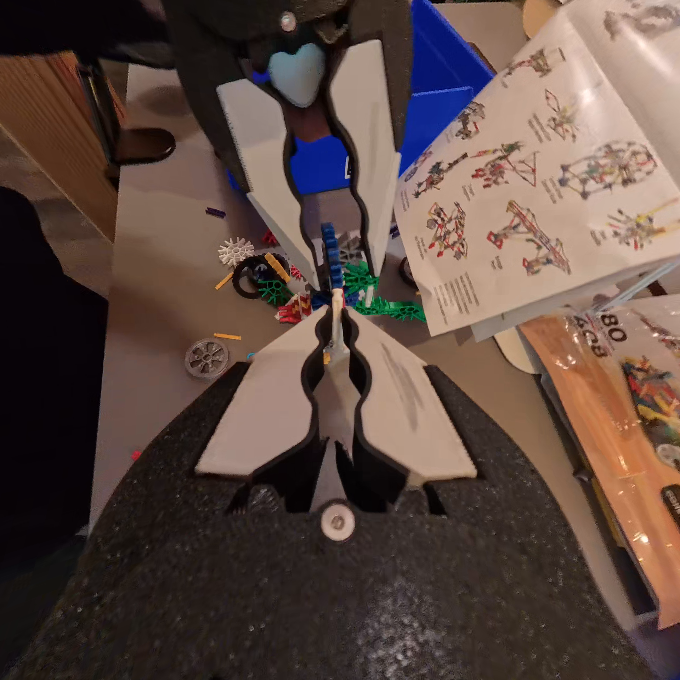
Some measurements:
Query: whats closer to the camera the black tyre at (257, 274) or pixel (104, 52)
Reply in plain English.
Result: Of the black tyre at (257, 274) and pixel (104, 52), the shallower in depth is the black tyre at (257, 274).
Query: Could you estimate how far pixel (288, 419) is from the camera? Reply in plain English.
Result: Pixel (288, 419) is at a depth of 76 mm.
Query: Work out how far pixel (355, 362) is from the black tyre at (257, 274). Reply in plain English.
Result: The distance from pixel (355, 362) to the black tyre at (257, 274) is 229 mm.
Query: Say how much deeper pixel (644, 577) sits than pixel (355, 362). Reply in plain English.
Result: The depth gap between pixel (355, 362) and the farther pixel (644, 577) is 93 mm.
